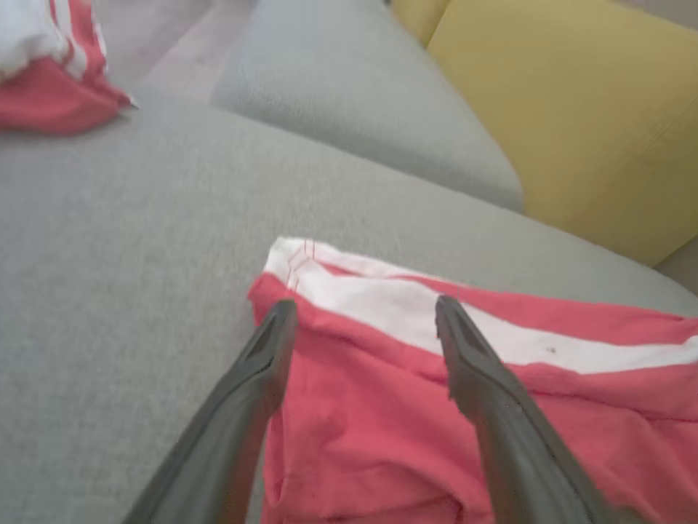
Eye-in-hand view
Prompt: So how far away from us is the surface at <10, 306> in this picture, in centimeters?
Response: Approximately 14.0 cm

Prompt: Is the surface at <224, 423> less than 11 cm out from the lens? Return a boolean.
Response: True

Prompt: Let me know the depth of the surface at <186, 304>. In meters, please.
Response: Approximately 0.167 m

